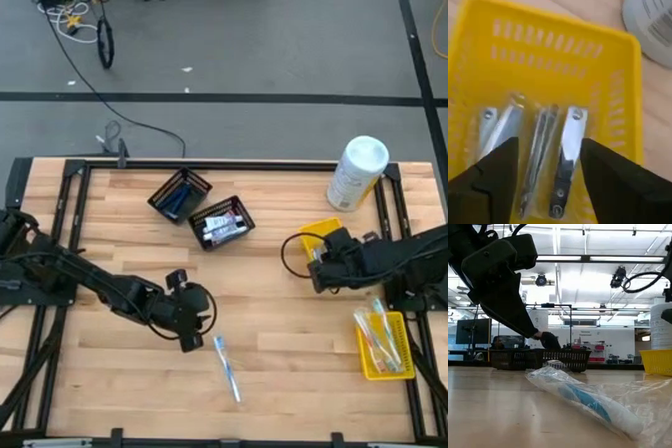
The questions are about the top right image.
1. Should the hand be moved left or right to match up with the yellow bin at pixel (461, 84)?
left
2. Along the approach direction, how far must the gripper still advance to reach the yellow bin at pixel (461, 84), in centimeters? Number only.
3.9
